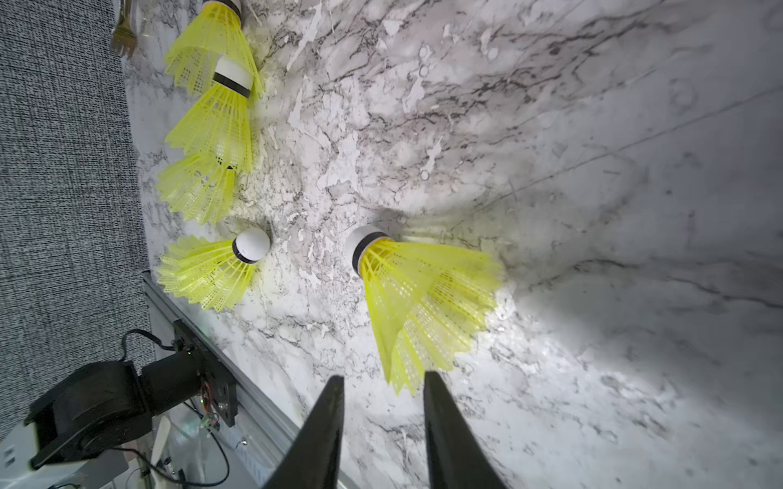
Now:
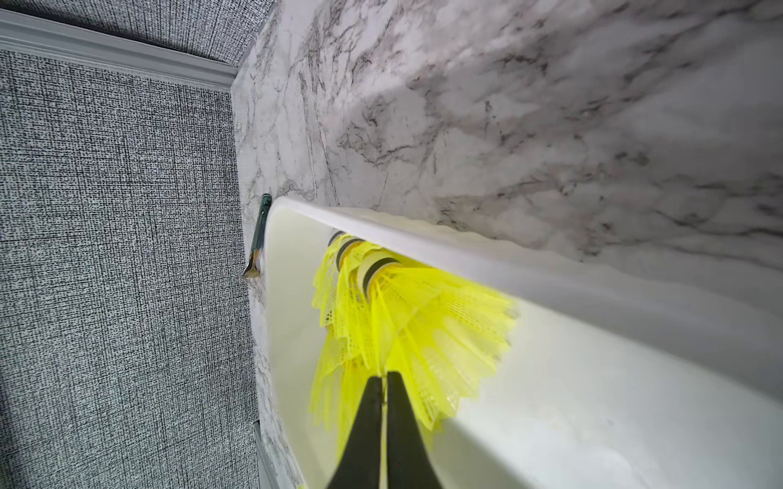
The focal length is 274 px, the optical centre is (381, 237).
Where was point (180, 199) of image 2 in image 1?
out of view
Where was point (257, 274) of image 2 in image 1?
[133, 37]
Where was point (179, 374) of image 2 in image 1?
[27, 186]
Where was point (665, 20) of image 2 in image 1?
out of view
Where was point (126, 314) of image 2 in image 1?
out of view
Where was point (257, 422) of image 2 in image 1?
[147, 270]
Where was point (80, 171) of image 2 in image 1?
out of view
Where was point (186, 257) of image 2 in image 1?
[27, 29]
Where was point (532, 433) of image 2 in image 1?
out of view
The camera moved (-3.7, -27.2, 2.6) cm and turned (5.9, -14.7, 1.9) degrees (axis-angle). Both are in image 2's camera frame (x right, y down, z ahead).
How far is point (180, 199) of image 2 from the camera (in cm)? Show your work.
Match in image 1: out of view, so can't triangulate
Estimated depth ≈ 54.0 cm
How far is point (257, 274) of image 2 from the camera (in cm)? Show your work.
Match in image 1: (133, 37)
Lens distortion: small, but non-square pixels can throw off triangulation
Estimated depth ≈ 47.2 cm
